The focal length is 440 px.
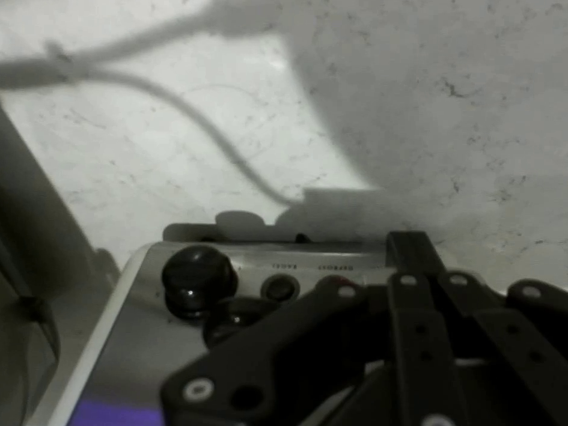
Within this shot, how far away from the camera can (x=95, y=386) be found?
0.17 meters

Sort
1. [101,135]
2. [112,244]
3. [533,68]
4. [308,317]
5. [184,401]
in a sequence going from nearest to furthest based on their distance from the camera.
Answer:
[184,401] → [308,317] → [533,68] → [101,135] → [112,244]

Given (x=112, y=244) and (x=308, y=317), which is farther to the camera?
(x=112, y=244)

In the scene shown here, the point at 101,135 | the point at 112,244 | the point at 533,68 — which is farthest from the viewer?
the point at 112,244

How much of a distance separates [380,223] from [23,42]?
0.543 ft

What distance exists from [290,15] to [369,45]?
2.9cm

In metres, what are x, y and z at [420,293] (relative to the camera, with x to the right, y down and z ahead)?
(0.037, 0.022, 0.118)

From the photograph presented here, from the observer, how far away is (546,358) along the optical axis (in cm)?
8.3

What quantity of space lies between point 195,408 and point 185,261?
10.2 centimetres

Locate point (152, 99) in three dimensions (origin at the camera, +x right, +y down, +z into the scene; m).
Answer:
(-0.052, -0.046, 0.184)

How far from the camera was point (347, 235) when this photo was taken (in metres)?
0.23

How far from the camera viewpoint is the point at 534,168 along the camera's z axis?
0.18 meters

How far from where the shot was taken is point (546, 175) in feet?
0.59

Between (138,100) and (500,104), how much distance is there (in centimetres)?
14.3

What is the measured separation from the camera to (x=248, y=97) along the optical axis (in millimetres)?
177

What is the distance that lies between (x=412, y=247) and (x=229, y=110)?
0.300ft

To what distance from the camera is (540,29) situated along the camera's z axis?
140 millimetres

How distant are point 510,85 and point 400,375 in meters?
0.12

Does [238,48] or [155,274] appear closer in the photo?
[238,48]

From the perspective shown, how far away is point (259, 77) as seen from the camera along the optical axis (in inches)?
6.67

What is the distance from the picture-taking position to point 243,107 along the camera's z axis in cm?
18.0

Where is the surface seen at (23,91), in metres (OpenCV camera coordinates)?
(-0.105, -0.050, 0.191)

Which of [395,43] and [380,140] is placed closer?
[395,43]
